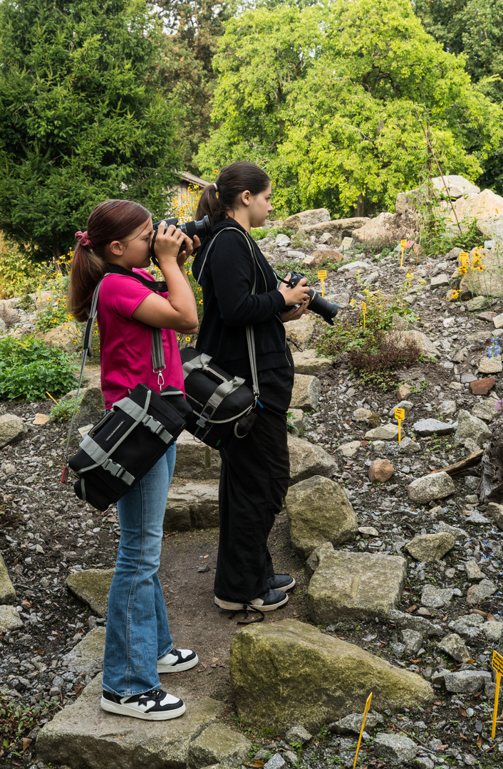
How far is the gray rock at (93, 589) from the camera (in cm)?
333.4
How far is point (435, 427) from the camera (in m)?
4.535
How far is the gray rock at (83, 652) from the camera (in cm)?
284.6
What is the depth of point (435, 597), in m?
2.984
